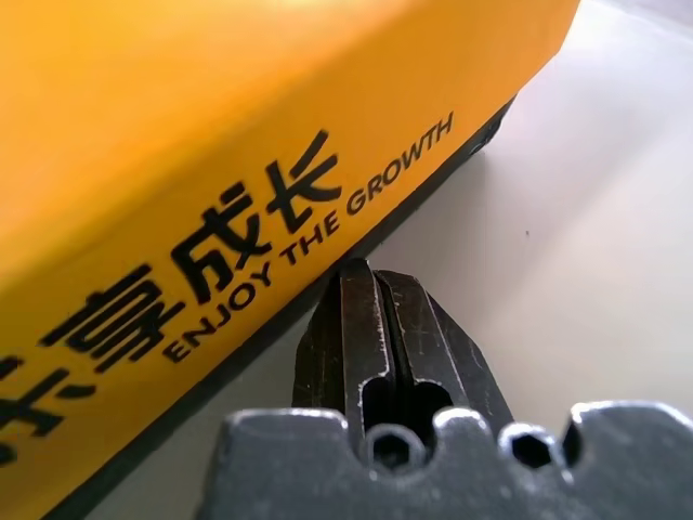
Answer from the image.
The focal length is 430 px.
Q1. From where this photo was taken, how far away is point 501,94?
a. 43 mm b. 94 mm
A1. b. 94 mm

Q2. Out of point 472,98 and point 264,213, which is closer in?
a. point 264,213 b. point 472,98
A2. a. point 264,213

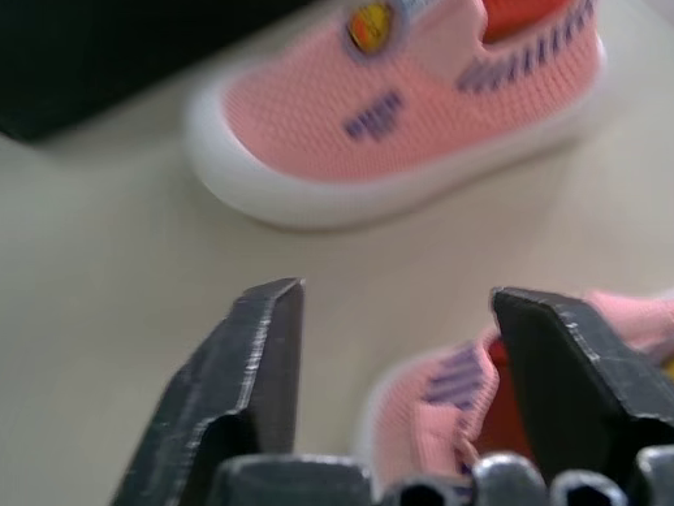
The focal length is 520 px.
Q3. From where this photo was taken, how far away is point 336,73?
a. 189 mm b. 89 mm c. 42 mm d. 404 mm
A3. a. 189 mm

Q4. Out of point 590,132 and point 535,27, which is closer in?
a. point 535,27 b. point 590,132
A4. a. point 535,27

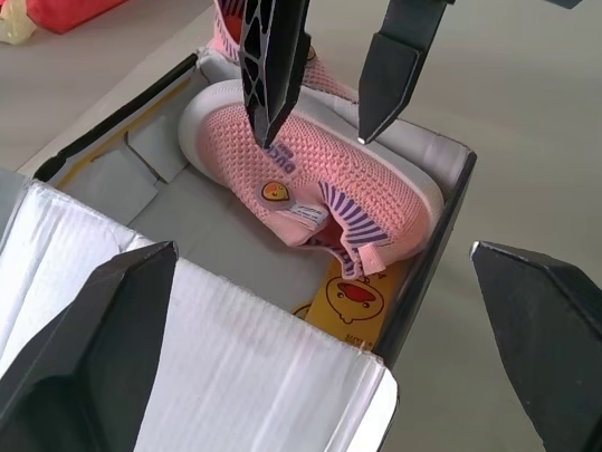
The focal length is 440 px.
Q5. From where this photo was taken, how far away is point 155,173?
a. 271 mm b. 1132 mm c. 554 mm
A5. a. 271 mm

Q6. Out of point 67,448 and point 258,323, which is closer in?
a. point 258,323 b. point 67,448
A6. b. point 67,448

